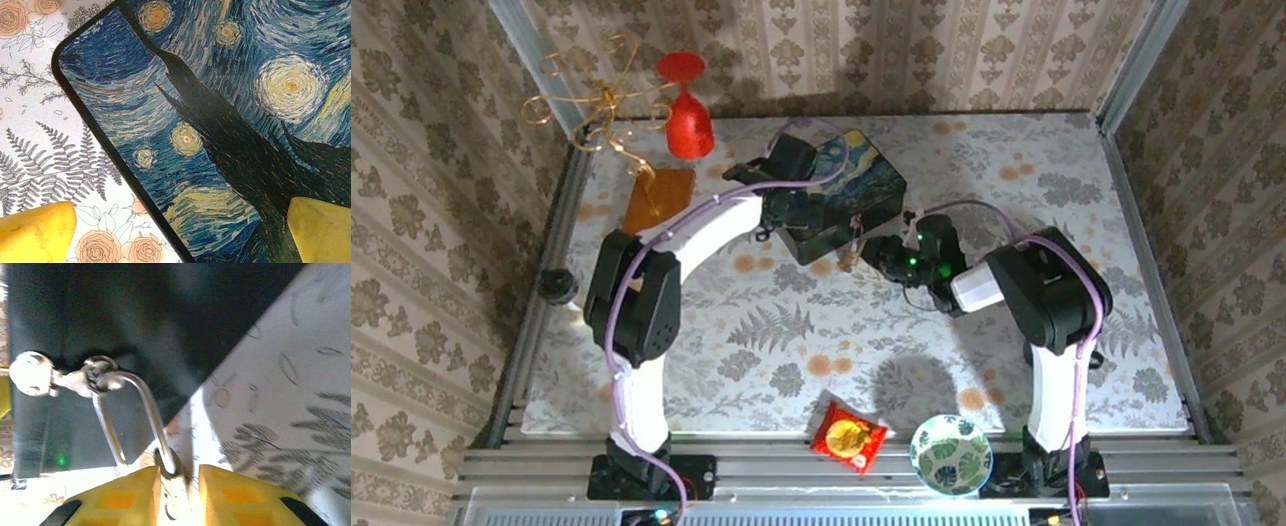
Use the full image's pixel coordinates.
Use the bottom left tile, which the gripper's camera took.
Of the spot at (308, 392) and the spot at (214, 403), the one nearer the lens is the spot at (308, 392).
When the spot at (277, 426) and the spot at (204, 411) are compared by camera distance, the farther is the spot at (204, 411).
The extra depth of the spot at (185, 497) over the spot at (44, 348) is 2.1 inches.
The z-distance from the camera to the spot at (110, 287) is 2.5 inches.
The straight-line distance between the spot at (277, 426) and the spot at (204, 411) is 1.7 inches.
